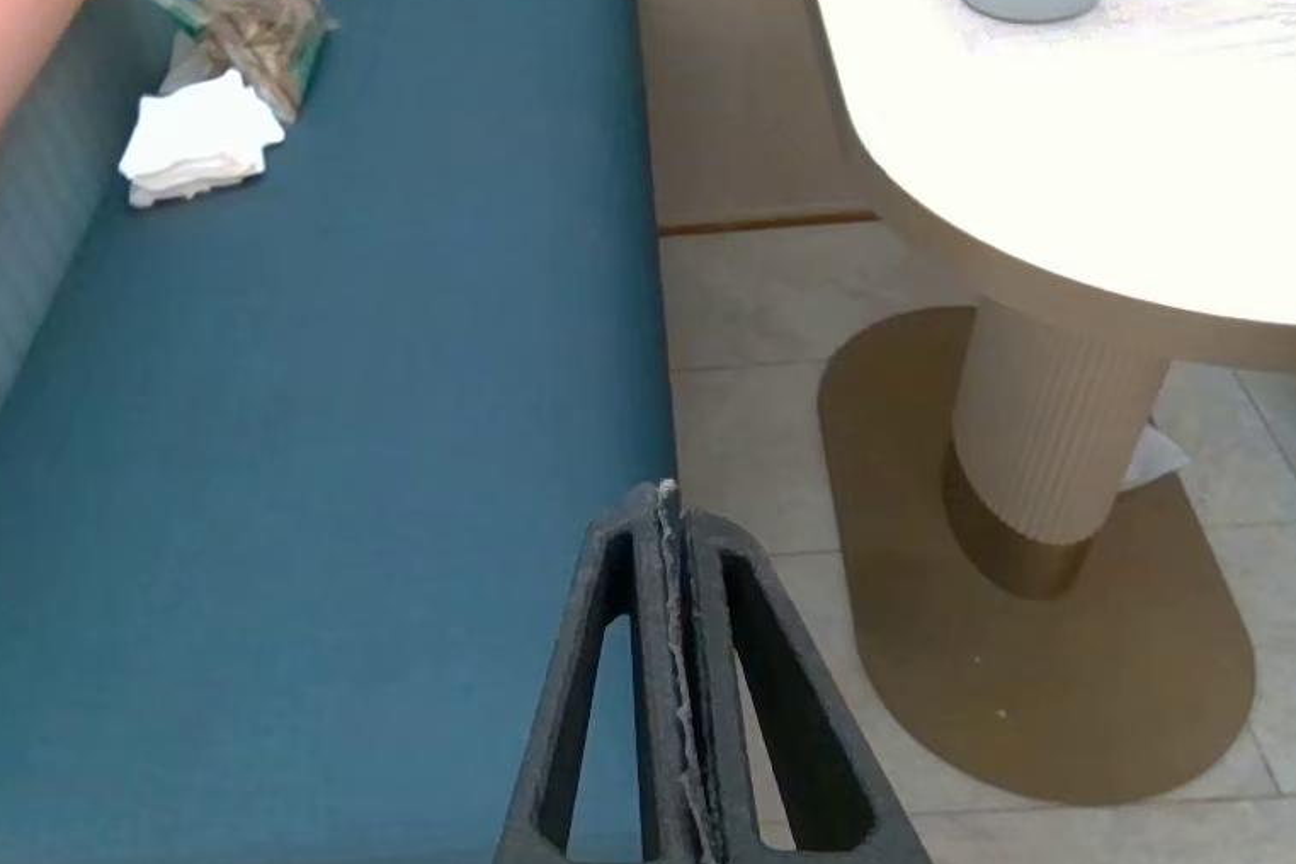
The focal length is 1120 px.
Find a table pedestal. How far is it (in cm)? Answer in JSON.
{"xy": [1046, 616], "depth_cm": 114.1}
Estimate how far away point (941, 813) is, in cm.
102.7
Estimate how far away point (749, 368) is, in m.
1.428
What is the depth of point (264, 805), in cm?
57.7
